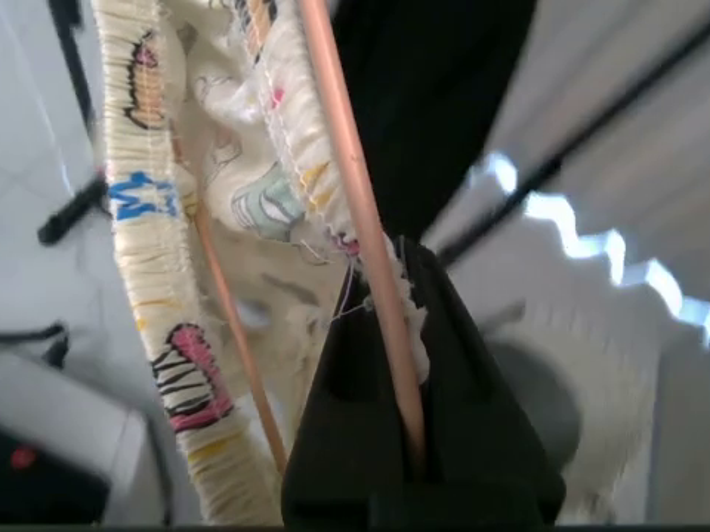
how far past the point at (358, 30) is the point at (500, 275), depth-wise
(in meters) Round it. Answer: 0.80 meters.
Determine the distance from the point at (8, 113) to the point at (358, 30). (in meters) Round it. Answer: 1.01 meters.
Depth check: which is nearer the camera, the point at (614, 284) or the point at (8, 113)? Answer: The point at (8, 113).
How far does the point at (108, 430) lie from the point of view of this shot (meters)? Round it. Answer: 0.73 meters.
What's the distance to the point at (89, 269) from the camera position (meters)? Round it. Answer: 1.06 meters.
